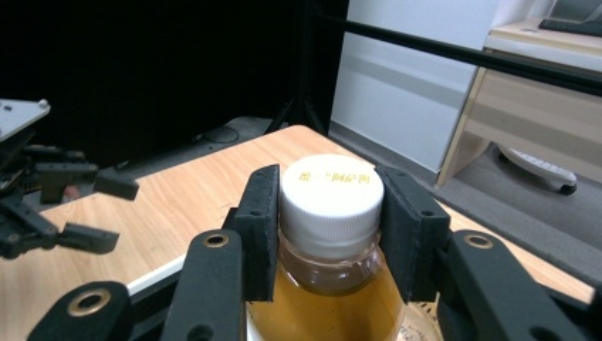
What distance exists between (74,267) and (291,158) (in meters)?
0.372

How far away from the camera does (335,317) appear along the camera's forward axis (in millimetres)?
79

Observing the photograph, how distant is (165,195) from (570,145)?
1.369m

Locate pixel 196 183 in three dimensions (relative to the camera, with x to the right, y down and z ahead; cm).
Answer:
(-17.6, 2.3, 52.2)

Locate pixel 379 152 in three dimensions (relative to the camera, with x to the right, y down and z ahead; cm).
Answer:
(43.7, -9.6, 170.2)

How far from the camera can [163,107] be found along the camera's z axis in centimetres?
146.7

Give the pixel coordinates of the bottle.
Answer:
(331, 213)

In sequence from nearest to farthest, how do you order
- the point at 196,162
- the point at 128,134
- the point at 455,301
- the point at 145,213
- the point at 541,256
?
the point at 455,301 → the point at 145,213 → the point at 196,162 → the point at 541,256 → the point at 128,134

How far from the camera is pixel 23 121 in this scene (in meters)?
0.253

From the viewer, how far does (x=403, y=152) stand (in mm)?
1611

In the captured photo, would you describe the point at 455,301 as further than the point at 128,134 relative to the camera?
No

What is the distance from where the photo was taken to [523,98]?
1.173 metres

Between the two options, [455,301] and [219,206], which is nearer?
[455,301]

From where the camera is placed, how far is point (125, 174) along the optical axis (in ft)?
5.034

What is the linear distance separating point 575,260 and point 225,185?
143.9cm

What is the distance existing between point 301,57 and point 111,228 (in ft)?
4.028

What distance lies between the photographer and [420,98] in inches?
56.55

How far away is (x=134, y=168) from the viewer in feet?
5.178
